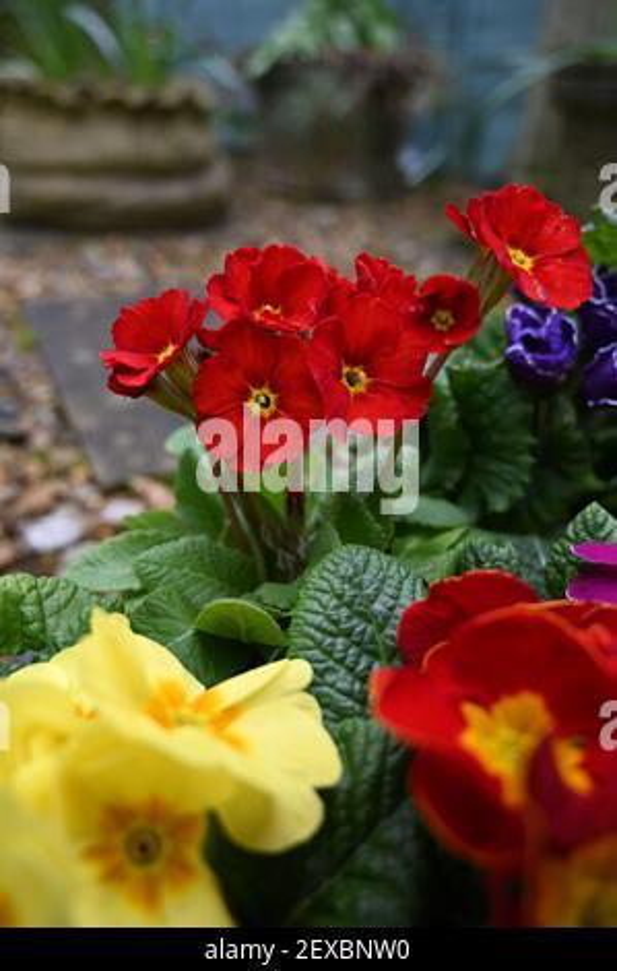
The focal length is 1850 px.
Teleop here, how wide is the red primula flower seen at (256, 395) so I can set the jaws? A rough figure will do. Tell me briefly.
Just about 4 cm.

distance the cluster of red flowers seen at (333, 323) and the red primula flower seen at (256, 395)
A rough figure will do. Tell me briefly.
Somewhere around 3 cm.

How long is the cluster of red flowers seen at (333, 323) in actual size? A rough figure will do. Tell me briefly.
Looks like 13 cm.

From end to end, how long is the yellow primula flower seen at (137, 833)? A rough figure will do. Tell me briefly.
Best guess, 4 cm.

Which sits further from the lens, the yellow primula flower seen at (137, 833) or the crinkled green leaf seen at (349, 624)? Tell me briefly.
The crinkled green leaf is deeper.

